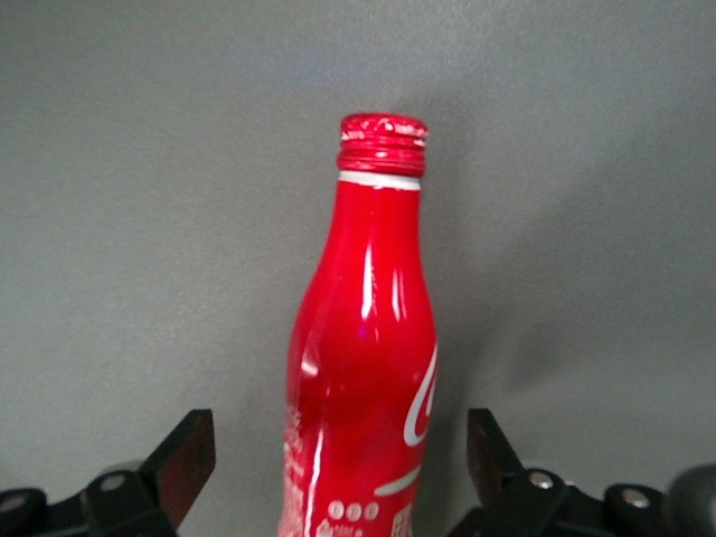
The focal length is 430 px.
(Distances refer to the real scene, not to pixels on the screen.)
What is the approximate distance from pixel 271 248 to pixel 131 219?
0.058 metres

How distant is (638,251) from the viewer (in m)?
0.158

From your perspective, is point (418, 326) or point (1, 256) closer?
point (418, 326)

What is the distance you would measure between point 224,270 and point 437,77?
0.356 feet

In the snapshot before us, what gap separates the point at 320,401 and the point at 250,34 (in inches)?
5.12

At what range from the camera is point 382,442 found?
0.417ft

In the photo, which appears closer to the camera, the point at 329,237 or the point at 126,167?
the point at 329,237

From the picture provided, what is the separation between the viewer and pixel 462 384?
0.566 feet

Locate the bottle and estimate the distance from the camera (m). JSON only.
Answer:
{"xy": [365, 358], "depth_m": 0.123}

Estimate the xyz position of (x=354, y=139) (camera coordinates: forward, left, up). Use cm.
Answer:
(12.5, 0.3, 3.8)

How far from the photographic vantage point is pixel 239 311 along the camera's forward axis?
0.570 ft

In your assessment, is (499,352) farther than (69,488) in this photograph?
No

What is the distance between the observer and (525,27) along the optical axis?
0.484 ft

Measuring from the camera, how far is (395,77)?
0.506ft

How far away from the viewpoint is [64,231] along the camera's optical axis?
0.173m

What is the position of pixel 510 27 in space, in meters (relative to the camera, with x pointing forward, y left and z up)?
(0.148, -0.051, 0.084)

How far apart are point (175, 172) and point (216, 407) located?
98 millimetres

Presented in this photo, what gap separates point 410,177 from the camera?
0.417 feet
